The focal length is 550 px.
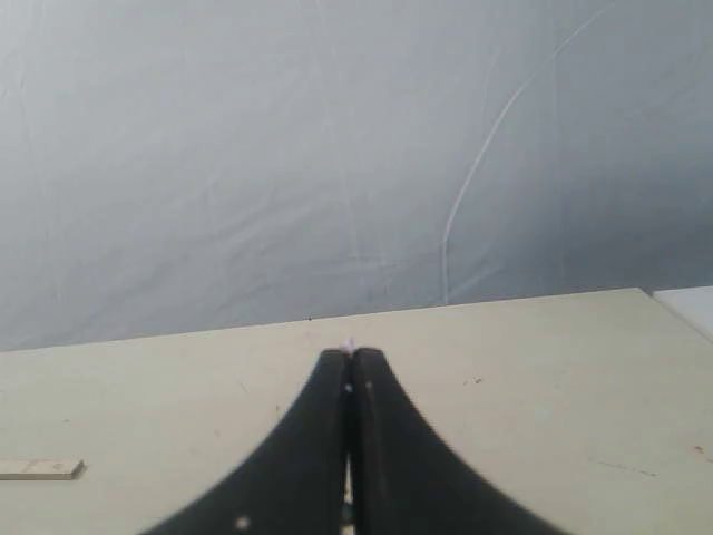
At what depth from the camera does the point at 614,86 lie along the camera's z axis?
78.7cm

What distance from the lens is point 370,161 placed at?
2.691 feet

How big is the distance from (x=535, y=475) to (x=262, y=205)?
55.5cm

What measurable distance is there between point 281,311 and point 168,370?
0.28 metres

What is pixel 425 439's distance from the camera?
0.267 ft

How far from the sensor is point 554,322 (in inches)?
25.85

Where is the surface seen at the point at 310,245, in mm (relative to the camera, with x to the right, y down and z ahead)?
(-70, 2, 858)

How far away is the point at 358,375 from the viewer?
0.10 metres

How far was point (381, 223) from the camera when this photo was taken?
2.776 ft

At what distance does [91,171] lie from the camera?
817 millimetres

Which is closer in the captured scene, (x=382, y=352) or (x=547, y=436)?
(x=547, y=436)

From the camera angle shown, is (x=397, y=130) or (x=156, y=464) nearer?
(x=156, y=464)

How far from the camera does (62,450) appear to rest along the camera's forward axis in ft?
1.66

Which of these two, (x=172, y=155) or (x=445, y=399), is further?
(x=172, y=155)

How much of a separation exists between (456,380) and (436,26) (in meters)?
0.49

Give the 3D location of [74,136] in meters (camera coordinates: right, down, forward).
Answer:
(-0.406, -0.156, 0.802)

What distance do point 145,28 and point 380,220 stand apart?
1.400 feet

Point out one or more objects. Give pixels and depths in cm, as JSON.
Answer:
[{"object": "stick", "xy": [40, 469], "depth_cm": 48.0}]
